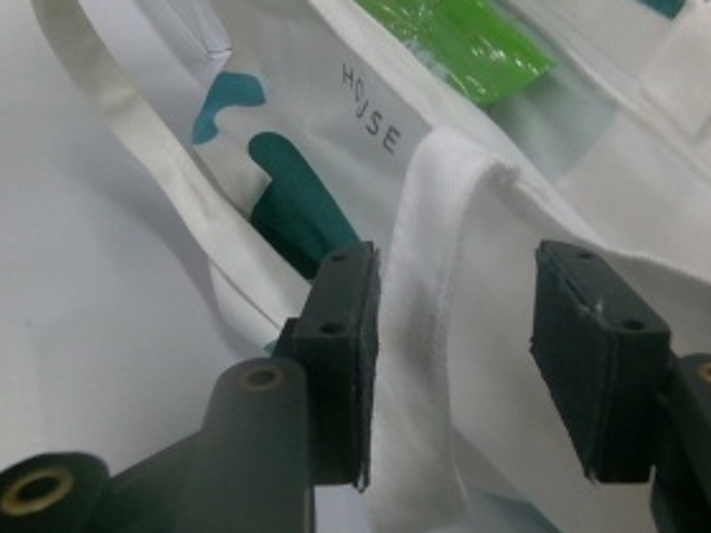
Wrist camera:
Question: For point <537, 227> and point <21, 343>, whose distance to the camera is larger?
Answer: Point <21, 343> is more distant.

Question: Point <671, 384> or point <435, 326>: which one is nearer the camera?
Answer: Looks like point <671, 384>.

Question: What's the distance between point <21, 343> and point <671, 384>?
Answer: Around 30.0 cm, point to point.

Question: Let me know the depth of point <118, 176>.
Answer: Somewhere near 35.3 cm.

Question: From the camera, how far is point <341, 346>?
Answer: The camera is 7.5 cm from point <341, 346>.

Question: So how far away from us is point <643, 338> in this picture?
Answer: 7.0 cm from the camera.

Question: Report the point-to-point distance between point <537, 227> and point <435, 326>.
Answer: I get 4.1 cm.

